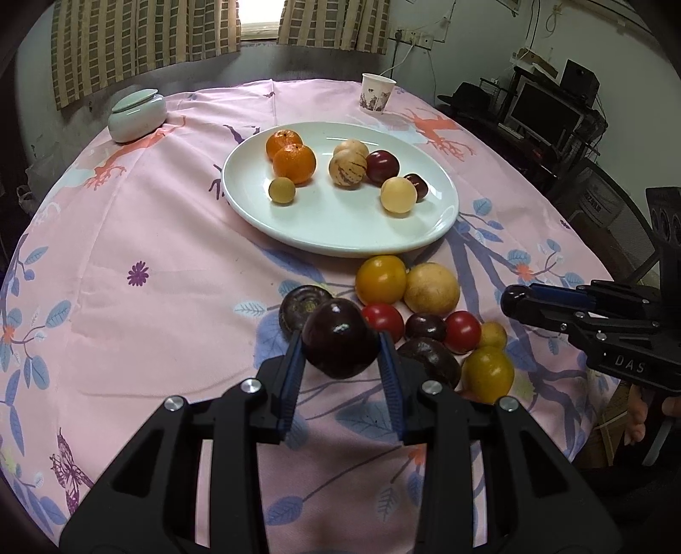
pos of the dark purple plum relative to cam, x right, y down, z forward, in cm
(-0.1, 3.4, 10.2)

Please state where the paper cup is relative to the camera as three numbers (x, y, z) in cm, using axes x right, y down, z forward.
(7.4, -35.8, 44.1)

